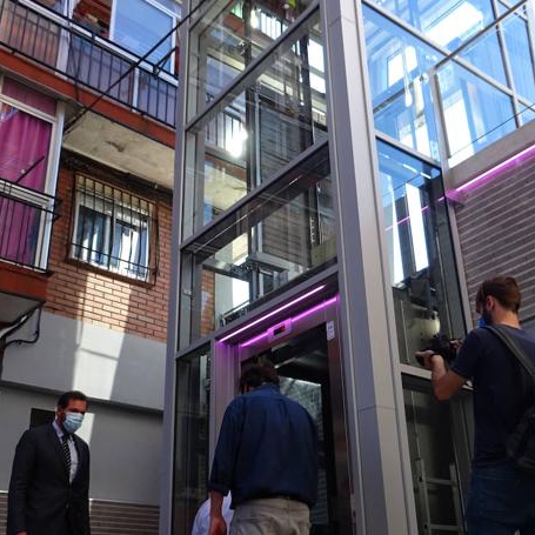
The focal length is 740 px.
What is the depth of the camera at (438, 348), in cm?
398.6
